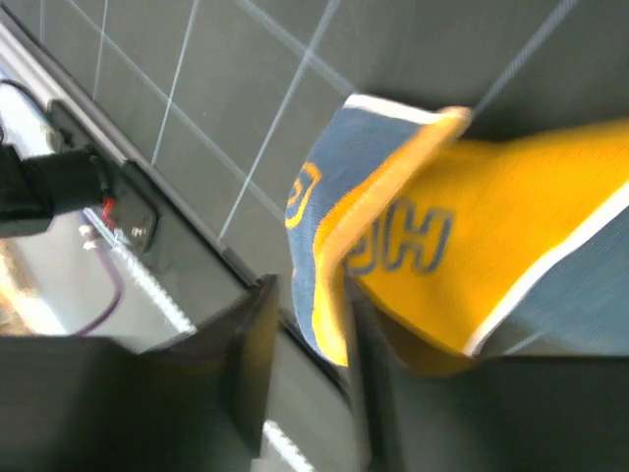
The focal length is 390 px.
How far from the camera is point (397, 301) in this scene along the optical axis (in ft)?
0.776

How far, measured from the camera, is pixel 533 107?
0.601 ft

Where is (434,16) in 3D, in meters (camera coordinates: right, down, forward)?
(0.061, -0.112, 0.194)

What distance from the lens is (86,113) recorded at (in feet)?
1.342

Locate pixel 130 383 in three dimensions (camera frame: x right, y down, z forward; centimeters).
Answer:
(-1.9, 1.5, 3.8)

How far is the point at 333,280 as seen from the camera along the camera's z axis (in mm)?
166

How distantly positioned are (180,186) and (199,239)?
53 mm

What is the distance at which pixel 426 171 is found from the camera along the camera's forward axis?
0.207 m

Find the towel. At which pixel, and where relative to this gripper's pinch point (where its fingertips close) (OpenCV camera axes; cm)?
(472, 256), offset (8.7, -0.7, 5.7)

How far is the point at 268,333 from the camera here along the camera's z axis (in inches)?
4.43

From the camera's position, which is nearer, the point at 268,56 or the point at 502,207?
the point at 502,207

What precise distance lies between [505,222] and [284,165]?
0.156m

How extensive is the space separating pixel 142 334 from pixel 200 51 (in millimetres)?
374

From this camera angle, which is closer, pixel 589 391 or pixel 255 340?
pixel 589 391

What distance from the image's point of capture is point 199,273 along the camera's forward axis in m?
0.385

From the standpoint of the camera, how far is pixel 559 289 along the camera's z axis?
0.201 metres

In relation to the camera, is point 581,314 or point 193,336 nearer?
point 193,336

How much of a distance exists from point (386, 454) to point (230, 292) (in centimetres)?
31.2
